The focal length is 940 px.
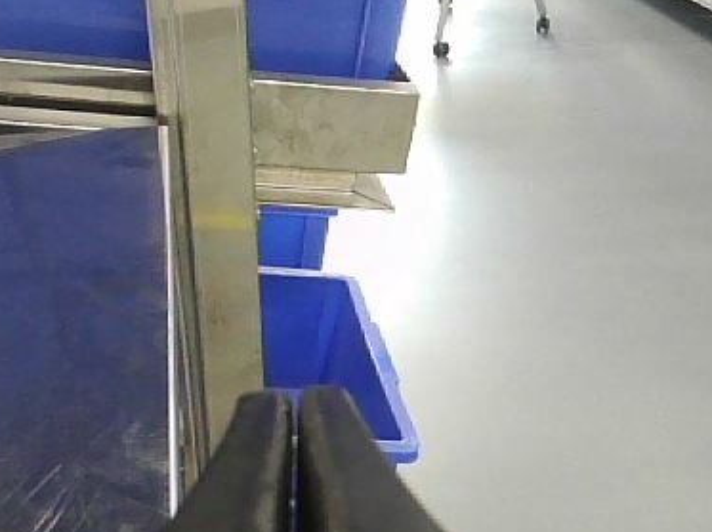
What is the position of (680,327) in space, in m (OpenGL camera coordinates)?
(0.611, -0.114, -1.857)

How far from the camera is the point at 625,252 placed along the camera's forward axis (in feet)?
6.931

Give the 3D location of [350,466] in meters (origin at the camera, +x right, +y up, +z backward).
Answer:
(-0.001, -0.020, -0.096)

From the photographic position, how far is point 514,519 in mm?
1417

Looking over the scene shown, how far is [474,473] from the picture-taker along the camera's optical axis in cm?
149.9

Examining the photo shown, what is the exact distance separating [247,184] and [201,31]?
0.114m

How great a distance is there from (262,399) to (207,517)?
0.027m

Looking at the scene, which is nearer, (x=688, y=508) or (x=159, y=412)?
(x=159, y=412)

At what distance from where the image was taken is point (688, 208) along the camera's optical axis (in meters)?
2.295

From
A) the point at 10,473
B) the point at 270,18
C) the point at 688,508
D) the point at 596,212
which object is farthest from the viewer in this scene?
the point at 596,212

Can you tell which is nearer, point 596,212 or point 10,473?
point 10,473

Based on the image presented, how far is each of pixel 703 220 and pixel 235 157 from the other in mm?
1823

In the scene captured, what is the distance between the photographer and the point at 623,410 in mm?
1640

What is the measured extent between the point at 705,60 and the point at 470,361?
1.940 meters

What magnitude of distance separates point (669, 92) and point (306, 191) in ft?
8.084

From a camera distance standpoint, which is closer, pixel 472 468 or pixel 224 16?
pixel 224 16

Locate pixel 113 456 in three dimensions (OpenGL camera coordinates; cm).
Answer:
(-8.9, -7.0, -34.7)

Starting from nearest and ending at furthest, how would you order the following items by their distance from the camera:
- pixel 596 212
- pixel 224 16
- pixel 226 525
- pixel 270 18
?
pixel 226 525 < pixel 224 16 < pixel 270 18 < pixel 596 212

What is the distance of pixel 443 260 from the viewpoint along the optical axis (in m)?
2.075

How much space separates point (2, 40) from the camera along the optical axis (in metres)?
0.681

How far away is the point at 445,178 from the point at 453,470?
1084 mm

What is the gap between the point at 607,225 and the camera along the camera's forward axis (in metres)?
2.218

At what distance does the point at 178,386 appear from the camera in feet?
1.274
